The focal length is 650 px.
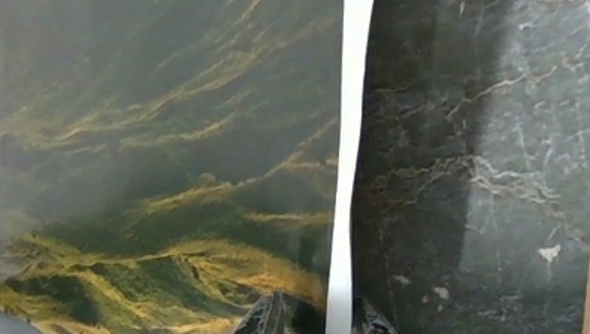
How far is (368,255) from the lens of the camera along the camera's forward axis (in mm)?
150

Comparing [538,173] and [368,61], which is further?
[368,61]

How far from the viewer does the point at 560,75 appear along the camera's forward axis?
11.5 centimetres

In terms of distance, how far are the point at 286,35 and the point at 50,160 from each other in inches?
5.78

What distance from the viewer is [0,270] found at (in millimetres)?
322

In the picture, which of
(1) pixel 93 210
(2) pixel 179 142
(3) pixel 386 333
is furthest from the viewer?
(1) pixel 93 210

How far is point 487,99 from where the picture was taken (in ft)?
0.413

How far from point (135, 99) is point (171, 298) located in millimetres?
67

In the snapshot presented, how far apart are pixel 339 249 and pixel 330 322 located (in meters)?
0.019

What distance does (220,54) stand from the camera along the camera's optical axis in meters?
0.184

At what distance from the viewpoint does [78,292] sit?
0.851 feet

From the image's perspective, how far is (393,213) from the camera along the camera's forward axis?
14.4 cm

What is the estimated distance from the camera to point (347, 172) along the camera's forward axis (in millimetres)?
151

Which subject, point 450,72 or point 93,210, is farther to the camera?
point 93,210

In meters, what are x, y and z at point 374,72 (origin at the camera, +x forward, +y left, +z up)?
(0.147, -0.018, 0.021)

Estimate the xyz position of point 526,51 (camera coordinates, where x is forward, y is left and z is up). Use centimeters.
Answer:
(12.0, -4.3, 2.1)

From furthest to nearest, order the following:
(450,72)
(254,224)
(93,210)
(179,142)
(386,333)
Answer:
(93,210) → (179,142) → (254,224) → (450,72) → (386,333)

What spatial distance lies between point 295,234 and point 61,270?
0.475 feet

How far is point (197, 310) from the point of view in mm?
198

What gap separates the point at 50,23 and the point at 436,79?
7.21 inches

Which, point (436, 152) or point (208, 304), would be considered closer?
point (436, 152)

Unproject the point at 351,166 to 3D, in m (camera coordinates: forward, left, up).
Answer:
(0.150, -0.013, 0.000)
